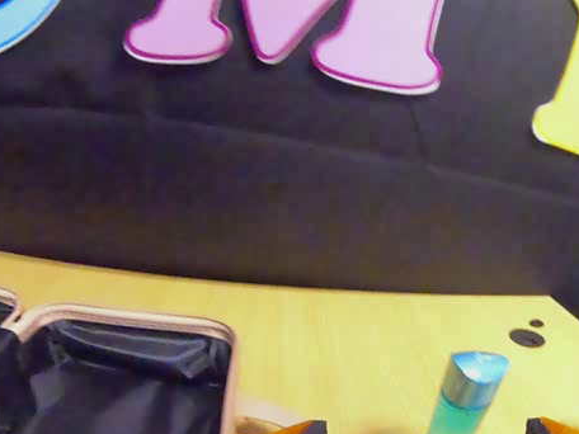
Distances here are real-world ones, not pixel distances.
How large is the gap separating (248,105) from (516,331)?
486mm

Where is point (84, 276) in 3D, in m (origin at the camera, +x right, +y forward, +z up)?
(-0.316, 0.551, -0.089)

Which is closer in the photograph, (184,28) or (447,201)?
(184,28)

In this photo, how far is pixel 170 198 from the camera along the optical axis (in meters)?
0.50

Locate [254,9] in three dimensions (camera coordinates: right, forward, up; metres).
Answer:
(-0.057, 0.391, 0.251)

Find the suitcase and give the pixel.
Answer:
(50, 399)

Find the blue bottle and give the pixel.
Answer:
(461, 411)

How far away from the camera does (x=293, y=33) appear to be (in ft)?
1.33

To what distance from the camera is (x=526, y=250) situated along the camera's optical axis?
53.6 centimetres

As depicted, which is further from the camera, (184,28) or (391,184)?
(391,184)

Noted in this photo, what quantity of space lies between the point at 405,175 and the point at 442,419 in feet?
1.10

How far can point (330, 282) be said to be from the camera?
1.844 ft

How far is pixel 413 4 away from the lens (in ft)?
1.28

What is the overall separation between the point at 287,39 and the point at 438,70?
17.9 cm

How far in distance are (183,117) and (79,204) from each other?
0.657ft

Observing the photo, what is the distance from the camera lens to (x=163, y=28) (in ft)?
1.29

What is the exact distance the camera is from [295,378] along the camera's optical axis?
1.291 feet

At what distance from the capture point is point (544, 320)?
1.678 ft

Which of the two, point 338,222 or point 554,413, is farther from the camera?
point 338,222
